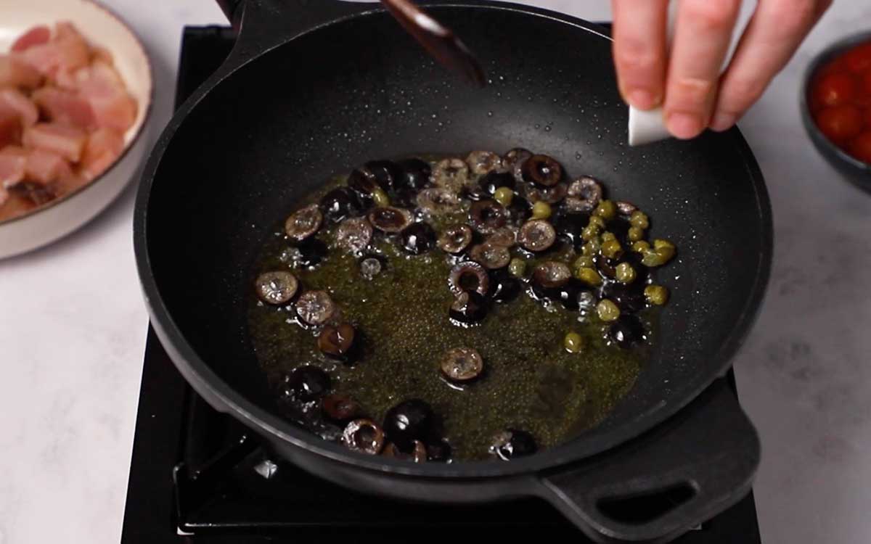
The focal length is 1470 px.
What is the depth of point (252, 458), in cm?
59.0
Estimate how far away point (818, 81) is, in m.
0.709
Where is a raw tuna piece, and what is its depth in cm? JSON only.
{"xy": [56, 139], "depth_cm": 70.3}
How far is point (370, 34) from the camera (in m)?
0.676
